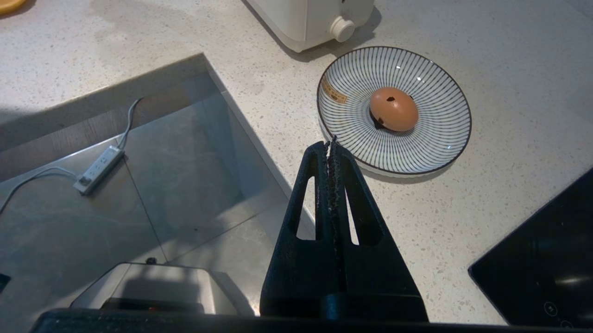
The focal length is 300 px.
- depth reading for the black hob at (542, 272): 0.291 m
- grip width for the egg at (394, 109): 0.052 m
- the striped plate at (435, 147) measured width: 0.181 m
